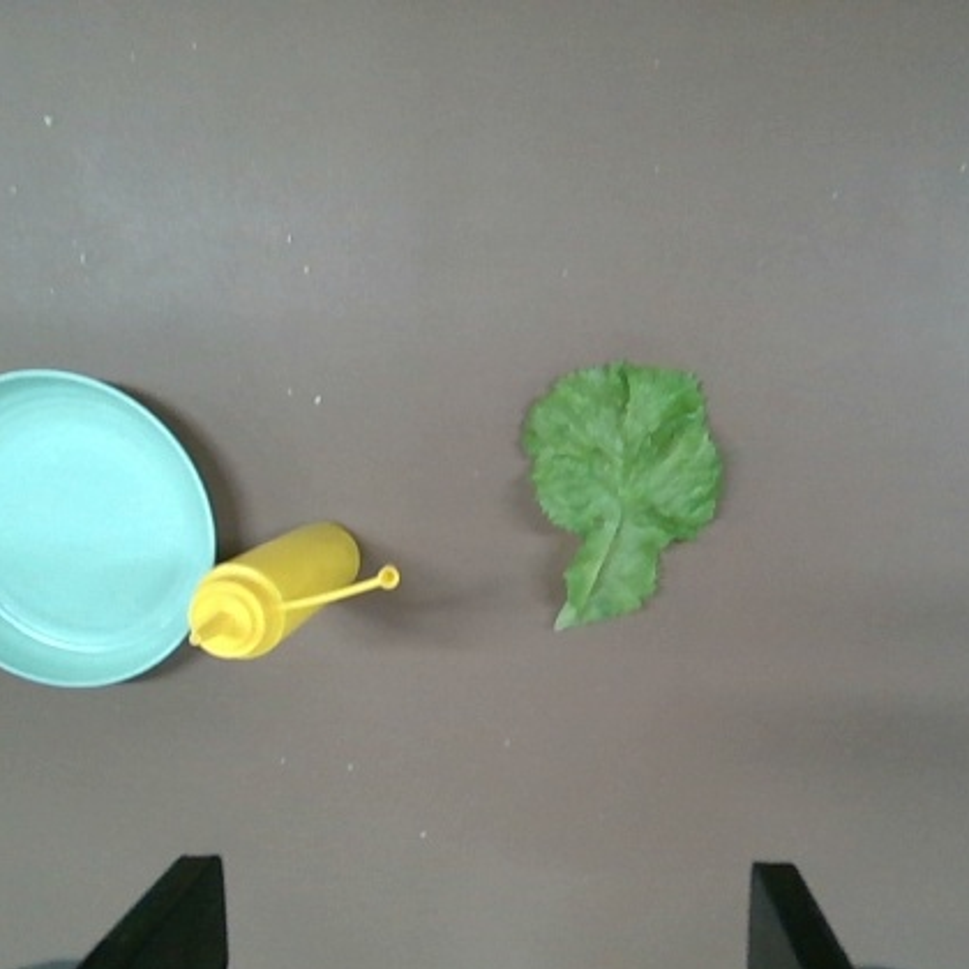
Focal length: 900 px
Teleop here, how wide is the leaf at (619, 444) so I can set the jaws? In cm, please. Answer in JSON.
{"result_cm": 11}
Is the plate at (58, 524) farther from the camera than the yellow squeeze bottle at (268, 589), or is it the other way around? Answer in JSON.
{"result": "plate"}
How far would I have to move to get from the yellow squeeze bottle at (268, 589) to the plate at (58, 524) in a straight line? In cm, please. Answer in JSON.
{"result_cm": 23}
